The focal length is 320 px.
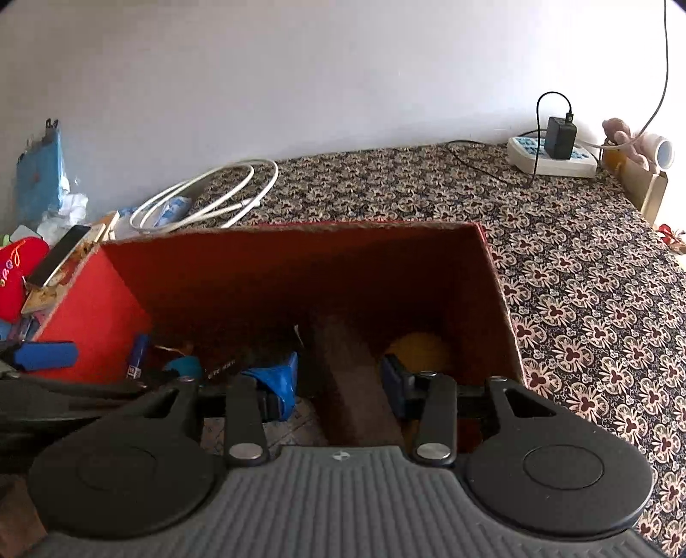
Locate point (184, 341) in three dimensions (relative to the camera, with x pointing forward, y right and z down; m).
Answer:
(0.267, -0.145, 0.055)

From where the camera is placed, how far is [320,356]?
207 millimetres

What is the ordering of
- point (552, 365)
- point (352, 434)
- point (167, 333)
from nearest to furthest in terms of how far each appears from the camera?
point (352, 434) < point (552, 365) < point (167, 333)

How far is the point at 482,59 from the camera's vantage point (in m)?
0.418

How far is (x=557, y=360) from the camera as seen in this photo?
0.224m

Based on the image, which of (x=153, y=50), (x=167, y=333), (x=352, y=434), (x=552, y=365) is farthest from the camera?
(x=153, y=50)

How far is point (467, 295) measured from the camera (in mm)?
171

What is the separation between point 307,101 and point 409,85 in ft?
0.586

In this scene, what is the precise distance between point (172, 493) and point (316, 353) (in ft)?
0.557

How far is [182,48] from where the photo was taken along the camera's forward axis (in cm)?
40.2

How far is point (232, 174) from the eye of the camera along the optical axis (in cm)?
54.2

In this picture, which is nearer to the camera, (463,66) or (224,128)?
(463,66)

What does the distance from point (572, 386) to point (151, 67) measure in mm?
759

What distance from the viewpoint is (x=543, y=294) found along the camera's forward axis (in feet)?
0.899

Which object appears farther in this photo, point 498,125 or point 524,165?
point 498,125

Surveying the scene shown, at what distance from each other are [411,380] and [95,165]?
30.87 inches

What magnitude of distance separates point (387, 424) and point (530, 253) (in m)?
0.264

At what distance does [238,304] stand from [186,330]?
77mm

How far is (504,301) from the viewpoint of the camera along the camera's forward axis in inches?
4.91

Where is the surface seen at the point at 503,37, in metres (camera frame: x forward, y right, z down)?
(0.381, 0.281, -0.421)

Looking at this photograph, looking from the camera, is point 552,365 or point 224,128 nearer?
point 552,365

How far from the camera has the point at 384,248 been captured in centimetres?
18.3

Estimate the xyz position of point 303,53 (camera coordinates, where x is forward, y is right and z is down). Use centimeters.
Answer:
(43.3, -6.3, -37.9)
